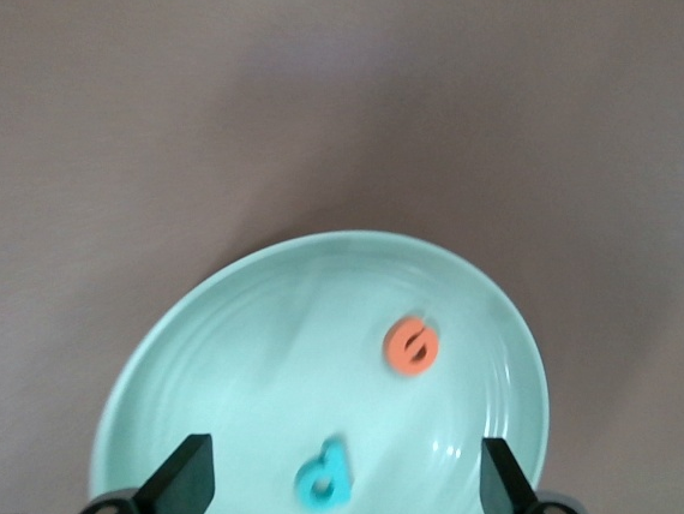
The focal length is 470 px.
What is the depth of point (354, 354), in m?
0.22
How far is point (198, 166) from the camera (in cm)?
18.8
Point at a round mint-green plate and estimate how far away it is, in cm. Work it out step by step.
Location: (265, 362)
Endpoints: (109, 398), (546, 398)
Apparent size = 546 - 109 = 437 px
Actual size ≈ 18.9 cm
Distance = focal length × actual size / apparent size = 470 × 18.9 / 437 = 20.3 cm
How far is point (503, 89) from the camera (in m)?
0.22
